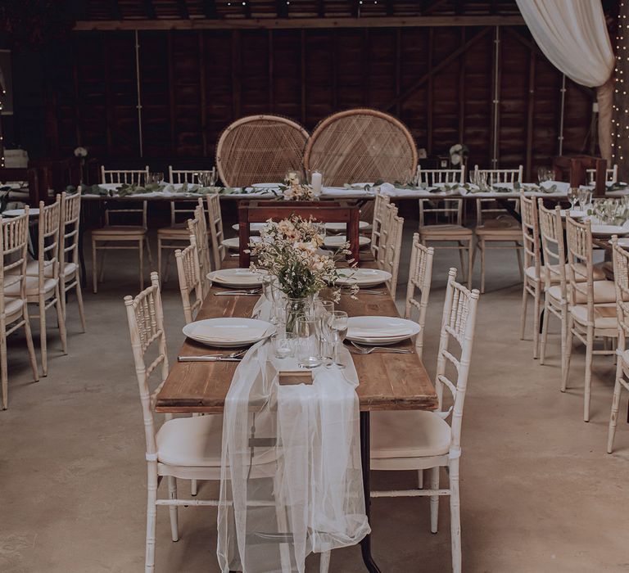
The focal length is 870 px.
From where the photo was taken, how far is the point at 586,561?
3031mm

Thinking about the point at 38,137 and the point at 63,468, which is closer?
the point at 63,468

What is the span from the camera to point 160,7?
11445mm

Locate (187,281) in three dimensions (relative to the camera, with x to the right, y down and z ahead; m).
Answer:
(-0.53, -0.02, 3.67)

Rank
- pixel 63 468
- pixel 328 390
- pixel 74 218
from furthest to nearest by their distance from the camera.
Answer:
1. pixel 74 218
2. pixel 63 468
3. pixel 328 390

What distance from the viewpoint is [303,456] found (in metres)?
2.57

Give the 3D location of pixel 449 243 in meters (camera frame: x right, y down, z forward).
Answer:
(1.55, -0.50, 10.01)

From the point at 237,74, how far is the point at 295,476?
9.81 m

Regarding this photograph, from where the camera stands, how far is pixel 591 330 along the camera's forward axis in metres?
4.30

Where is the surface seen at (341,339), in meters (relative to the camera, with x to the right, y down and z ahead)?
(0.08, 0.17, 2.73)

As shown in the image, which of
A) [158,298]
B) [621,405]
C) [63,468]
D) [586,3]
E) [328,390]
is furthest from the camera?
[586,3]

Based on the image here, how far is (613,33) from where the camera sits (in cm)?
1150

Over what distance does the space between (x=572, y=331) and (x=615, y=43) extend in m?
8.10

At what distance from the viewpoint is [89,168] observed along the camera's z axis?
11.4m

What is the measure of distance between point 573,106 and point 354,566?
1004 centimetres

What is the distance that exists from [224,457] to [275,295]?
27.8 inches

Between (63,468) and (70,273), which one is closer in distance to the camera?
(63,468)

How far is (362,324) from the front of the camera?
318 centimetres

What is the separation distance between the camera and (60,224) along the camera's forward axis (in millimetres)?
5586

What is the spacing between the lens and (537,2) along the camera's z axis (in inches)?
313

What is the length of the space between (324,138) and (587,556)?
16.7ft

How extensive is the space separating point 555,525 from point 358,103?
30.1 feet

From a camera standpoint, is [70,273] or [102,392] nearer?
[102,392]
